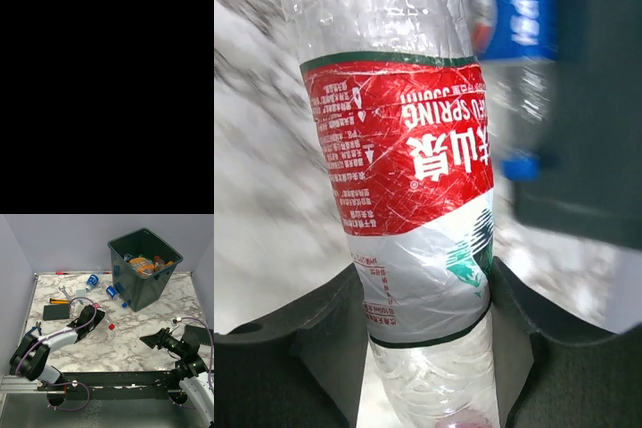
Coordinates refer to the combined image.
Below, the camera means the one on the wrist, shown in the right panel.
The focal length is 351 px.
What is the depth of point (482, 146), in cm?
10.9
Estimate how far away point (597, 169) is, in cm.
28.9
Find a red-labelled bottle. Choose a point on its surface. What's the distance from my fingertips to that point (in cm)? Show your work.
Where the fingertips would meet: pixel (430, 262), depth ≈ 14.9 cm
Red-labelled bottle: pixel (408, 178), depth ≈ 9.8 cm
Forward = object depth - fingertip depth = 9.8 - 14.9 = -5.1 cm
Right of the fingertips ≈ -0.4 cm
Down from the fingertips ≈ -3.0 cm
Distance = √(forward² + right² + down²) = √((-5.1)² + (-0.4)² + (-3.0)²) = 5.9 cm
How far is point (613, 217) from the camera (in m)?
0.289
